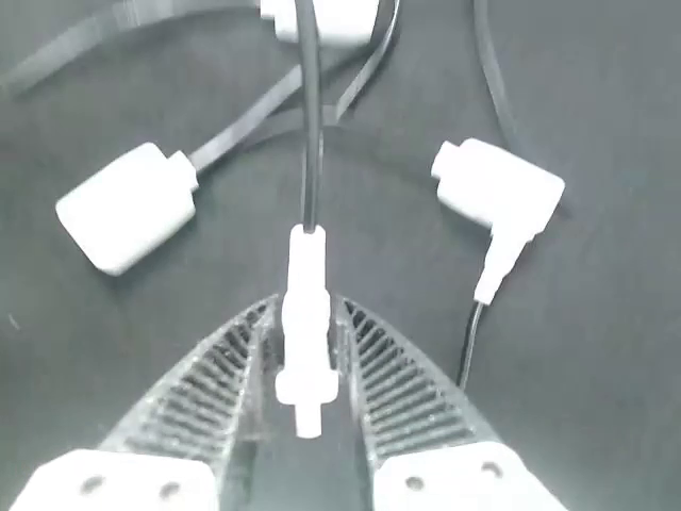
[INFO] white block-shaped socket position in the image: (128, 208)
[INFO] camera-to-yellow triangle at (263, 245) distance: not in this picture
[INFO] Distance (the spot at pixel (79, 212), the spot at pixel (170, 72)): 87 millimeters
